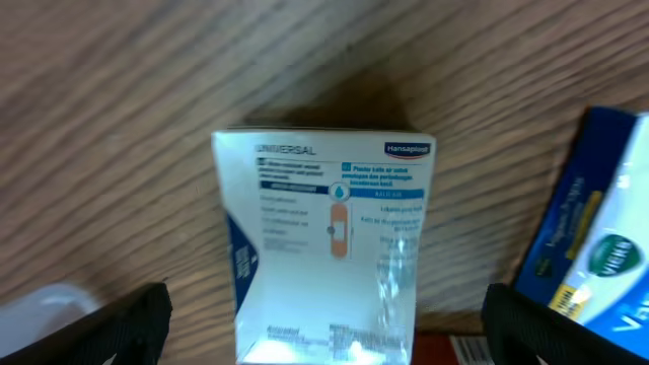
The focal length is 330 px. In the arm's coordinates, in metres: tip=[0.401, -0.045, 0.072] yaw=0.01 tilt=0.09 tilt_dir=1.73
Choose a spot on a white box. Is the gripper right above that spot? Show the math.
White box: at (326, 189)
Spot straight below the gripper: (323, 238)
Offset right in the image ≈ 0.001 m
Offset up in the image ≈ 0.021 m
Image right, in the arm's axes = (cos(yaw), sin(yaw)) = (cos(0.01), sin(0.01)) = (1.000, 0.010)
Image up, in the arm's axes = (-sin(yaw), cos(yaw)) = (-0.010, 1.000)
Move = offset right · image right + offset up · image up = 0.001 · (1.000, 0.010) + 0.021 · (-0.010, 1.000) = (0.001, 0.021) m
Target = tip + move = (0.401, -0.045) + (0.001, 0.021) = (0.402, -0.024) m
Distance to move = √(0.001² + 0.021²) = 0.021 m
Lined up (within 0.02 m)? 0.021 ≥ 0.02, so no
